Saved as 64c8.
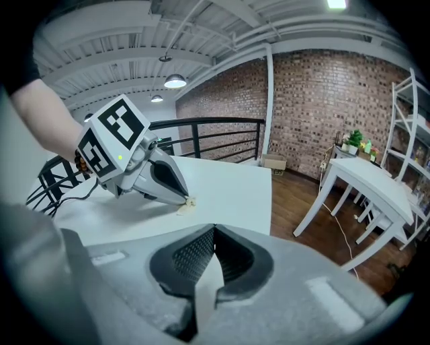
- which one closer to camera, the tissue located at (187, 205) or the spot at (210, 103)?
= tissue located at (187, 205)
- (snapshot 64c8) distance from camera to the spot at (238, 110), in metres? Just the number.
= 2.227
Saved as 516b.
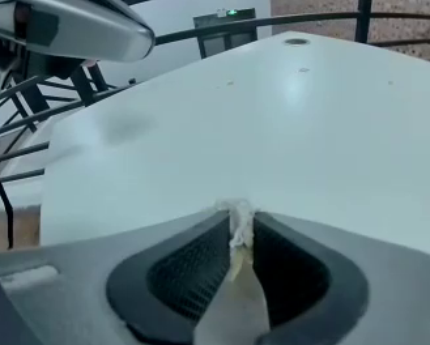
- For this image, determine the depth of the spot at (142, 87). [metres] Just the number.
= 0.313
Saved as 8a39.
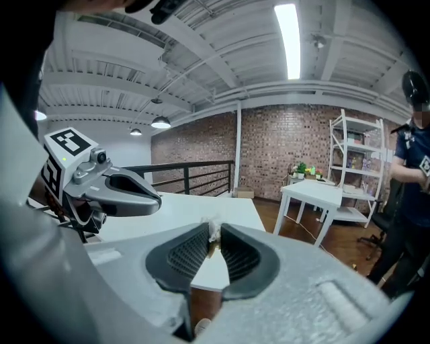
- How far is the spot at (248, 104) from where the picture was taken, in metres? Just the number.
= 2.208
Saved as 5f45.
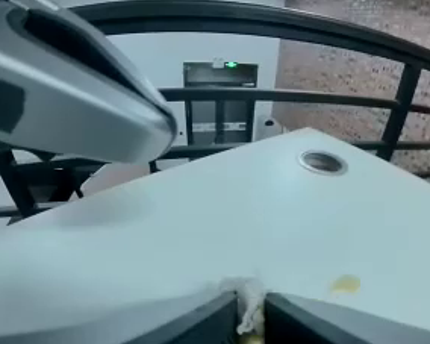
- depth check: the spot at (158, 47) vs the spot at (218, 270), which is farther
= spot at (158, 47)
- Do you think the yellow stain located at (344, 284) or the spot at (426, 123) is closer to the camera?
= yellow stain located at (344, 284)
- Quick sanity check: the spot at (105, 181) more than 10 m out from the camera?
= no
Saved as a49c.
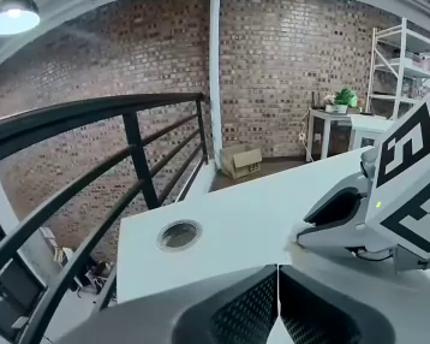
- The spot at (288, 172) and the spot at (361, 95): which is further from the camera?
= spot at (361, 95)
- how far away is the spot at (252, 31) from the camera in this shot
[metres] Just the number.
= 1.853
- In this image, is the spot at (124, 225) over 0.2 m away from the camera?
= yes
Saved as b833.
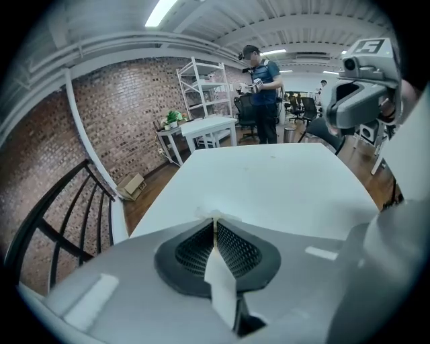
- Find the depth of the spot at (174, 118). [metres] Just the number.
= 1.447
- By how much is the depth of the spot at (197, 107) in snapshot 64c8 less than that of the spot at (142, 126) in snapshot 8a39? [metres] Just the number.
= 1.257
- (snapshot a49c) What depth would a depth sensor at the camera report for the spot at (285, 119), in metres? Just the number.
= 2.193
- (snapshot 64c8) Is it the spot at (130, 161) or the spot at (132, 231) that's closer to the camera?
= spot at (130, 161)
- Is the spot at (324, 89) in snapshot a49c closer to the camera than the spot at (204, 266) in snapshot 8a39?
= no
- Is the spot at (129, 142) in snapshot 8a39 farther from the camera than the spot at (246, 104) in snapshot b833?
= yes
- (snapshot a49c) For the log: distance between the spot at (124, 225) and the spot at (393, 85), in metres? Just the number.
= 3.266
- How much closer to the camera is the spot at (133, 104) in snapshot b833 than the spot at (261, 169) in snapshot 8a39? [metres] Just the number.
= 0.948
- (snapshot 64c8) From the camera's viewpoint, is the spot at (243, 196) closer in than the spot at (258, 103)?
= yes
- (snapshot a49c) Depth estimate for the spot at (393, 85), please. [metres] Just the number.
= 1.661
